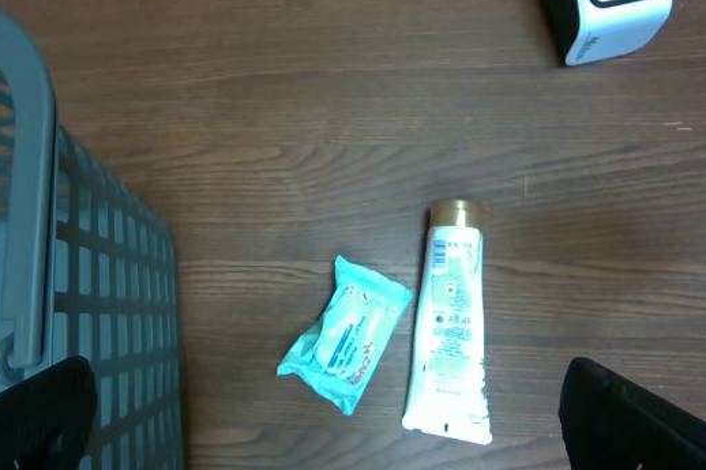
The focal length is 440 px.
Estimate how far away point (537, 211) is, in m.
0.444
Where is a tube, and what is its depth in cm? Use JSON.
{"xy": [447, 403], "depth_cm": 38.4}
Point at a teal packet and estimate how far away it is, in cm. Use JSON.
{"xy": [333, 356], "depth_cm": 39.9}
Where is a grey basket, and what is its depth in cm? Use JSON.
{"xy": [29, 284], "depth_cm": 16.9}
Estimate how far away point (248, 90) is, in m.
0.492
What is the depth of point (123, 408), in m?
0.275
